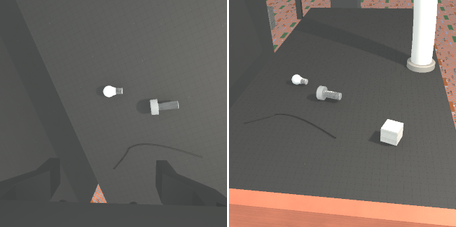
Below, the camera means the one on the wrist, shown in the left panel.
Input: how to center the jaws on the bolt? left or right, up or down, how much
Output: Right 11.4 centimetres, up 2.1 centimetres
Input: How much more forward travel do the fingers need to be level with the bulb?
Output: 28.4 centimetres
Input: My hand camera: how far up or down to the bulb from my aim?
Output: Up 5.7 centimetres
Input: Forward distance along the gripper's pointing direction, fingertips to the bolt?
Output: 26.7 centimetres
